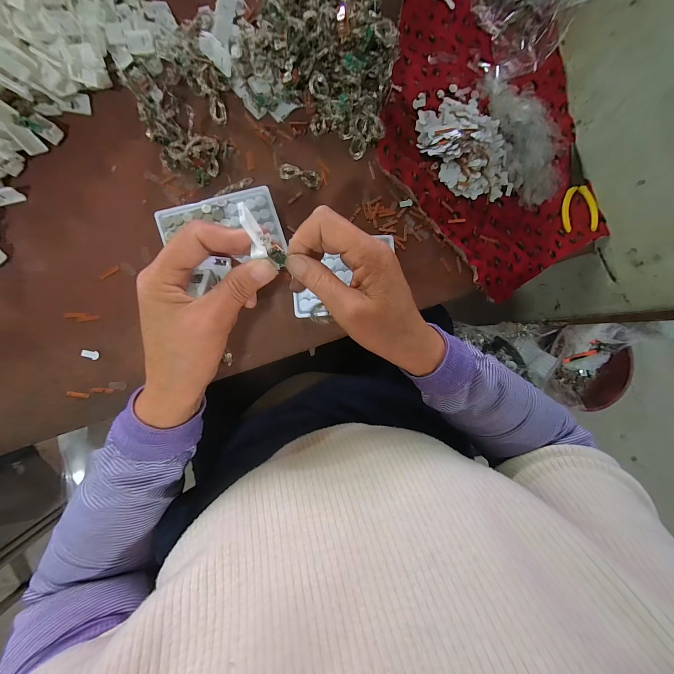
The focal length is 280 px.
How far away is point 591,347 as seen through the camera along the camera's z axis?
1201 mm

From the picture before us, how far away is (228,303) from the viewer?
0.20 m

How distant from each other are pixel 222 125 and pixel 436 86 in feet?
0.92

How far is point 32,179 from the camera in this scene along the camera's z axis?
0.32m

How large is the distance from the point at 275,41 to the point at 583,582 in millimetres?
518

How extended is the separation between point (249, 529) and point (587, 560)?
0.718ft

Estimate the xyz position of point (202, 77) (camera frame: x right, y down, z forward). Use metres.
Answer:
(-0.153, -0.296, 0.325)

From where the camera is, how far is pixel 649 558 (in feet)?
0.62

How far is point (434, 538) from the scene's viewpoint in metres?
0.19

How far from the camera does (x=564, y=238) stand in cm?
39.5

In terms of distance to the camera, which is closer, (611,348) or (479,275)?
(479,275)

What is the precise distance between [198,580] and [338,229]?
248 mm

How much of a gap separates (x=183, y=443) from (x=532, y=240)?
481 millimetres

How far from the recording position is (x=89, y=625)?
0.715 ft

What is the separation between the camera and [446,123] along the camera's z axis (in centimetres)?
36.2

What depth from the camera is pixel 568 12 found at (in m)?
0.35

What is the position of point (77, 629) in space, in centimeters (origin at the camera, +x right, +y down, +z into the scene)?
(-19.7, 22.2, 21.6)

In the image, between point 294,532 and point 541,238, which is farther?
point 541,238

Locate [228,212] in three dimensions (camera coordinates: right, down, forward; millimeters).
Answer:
(-126, -145, 330)

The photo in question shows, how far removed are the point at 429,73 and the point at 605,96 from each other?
22.1cm

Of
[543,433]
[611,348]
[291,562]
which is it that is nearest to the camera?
[291,562]

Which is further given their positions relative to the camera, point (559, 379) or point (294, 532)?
point (559, 379)

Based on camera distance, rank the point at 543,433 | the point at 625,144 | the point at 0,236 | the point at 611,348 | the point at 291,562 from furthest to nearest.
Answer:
the point at 611,348 → the point at 625,144 → the point at 0,236 → the point at 543,433 → the point at 291,562
